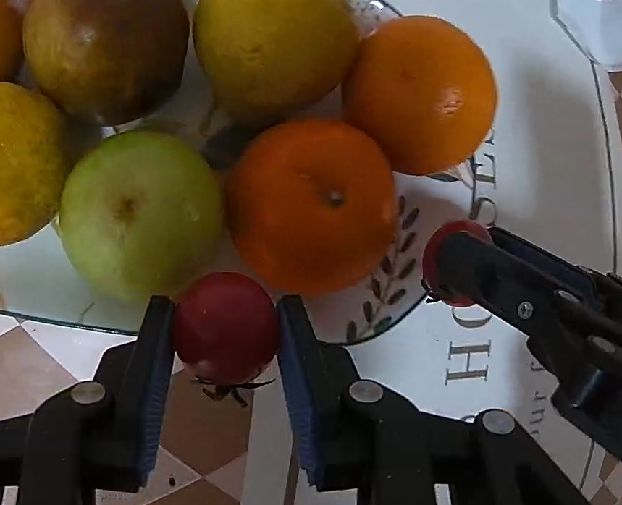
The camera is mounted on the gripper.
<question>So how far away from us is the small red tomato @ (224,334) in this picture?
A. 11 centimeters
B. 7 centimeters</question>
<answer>A. 11 centimeters</answer>
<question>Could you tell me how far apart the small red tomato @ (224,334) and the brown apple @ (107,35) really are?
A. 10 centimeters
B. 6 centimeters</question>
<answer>A. 10 centimeters</answer>
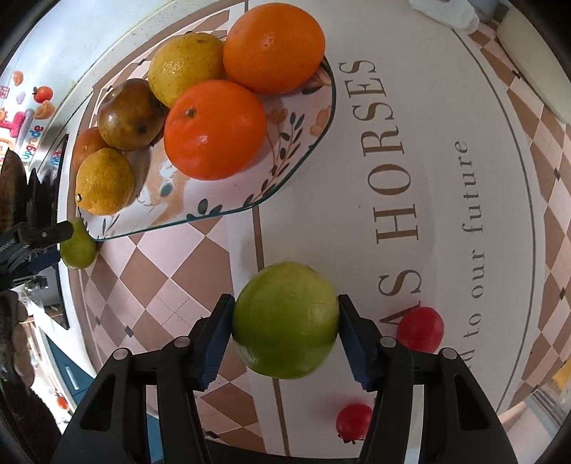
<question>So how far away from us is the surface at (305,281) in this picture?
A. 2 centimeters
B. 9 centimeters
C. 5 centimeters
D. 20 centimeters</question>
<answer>B. 9 centimeters</answer>
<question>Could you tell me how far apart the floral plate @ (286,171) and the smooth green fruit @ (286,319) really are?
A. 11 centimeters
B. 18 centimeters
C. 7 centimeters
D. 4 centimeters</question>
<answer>C. 7 centimeters</answer>
